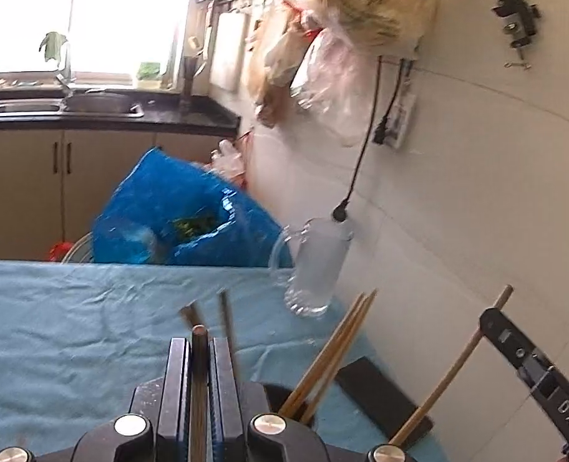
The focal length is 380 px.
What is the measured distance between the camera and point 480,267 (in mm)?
562

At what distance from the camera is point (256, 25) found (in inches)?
50.36

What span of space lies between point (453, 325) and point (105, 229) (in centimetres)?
72.1

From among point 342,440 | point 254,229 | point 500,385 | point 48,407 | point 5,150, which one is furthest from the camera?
point 5,150

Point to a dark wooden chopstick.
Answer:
(198, 444)

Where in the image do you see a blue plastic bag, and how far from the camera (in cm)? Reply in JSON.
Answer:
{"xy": [179, 217], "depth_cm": 93.5}

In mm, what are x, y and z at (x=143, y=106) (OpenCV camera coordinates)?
(-645, -605, 1669)

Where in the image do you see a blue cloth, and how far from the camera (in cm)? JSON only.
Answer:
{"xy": [54, 332], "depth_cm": 44.7}

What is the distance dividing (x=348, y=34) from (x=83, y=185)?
1214 mm

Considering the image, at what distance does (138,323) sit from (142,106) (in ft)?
4.704

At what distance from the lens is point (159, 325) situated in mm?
531

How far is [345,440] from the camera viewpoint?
433 mm

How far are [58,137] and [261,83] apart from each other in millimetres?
822

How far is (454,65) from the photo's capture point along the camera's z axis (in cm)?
58.9

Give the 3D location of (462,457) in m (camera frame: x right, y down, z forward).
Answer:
(0.329, 0.370, 0.525)

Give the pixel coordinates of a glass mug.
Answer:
[316,270]

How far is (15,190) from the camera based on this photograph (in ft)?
4.156

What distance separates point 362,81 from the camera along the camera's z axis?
773 millimetres

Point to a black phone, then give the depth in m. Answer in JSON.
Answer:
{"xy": [385, 394], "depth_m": 0.511}

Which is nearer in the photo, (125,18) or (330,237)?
(330,237)

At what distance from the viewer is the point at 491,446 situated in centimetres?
47.8

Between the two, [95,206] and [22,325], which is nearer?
[22,325]
